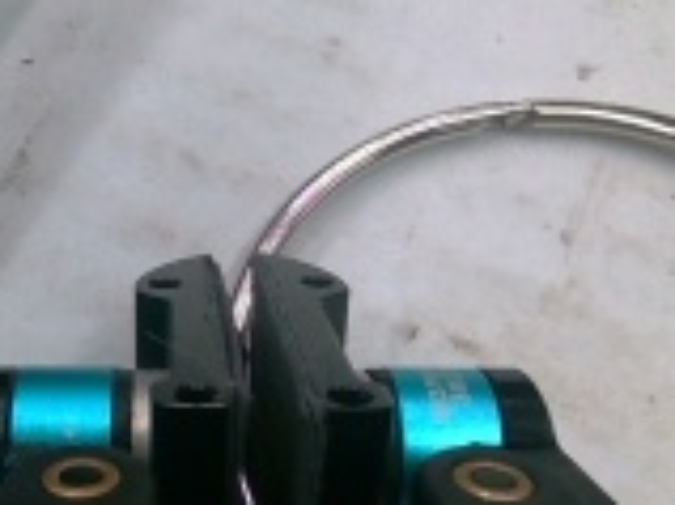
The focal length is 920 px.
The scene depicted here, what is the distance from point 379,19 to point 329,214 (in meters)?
0.032

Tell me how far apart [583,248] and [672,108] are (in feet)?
0.087

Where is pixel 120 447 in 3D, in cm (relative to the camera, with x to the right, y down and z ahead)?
(-1.8, 1.6, 7.4)

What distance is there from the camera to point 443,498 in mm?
69

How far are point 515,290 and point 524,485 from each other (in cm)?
5.5

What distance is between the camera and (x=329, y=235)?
0.123m

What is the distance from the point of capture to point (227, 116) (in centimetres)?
12.8

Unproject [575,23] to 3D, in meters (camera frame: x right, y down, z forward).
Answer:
(0.033, -0.032, 0.144)

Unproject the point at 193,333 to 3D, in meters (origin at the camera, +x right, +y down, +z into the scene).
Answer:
(-0.014, 0.007, 0.085)

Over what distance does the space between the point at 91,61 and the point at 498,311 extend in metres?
0.065

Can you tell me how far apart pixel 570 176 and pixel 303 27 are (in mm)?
42

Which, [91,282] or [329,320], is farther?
[91,282]

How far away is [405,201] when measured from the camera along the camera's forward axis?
0.127 m

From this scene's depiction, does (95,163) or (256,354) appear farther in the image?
(95,163)

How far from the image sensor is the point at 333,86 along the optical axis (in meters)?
0.133

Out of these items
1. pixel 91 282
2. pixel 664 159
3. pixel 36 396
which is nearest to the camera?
pixel 36 396

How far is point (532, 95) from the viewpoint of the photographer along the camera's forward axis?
0.138m

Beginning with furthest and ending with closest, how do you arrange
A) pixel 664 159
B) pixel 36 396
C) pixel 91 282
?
pixel 664 159
pixel 91 282
pixel 36 396

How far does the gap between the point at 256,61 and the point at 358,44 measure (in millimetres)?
15

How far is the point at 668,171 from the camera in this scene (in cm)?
13.6

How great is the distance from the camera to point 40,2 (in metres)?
0.130

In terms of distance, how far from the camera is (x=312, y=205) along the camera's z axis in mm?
124

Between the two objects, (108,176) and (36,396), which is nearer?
(36,396)
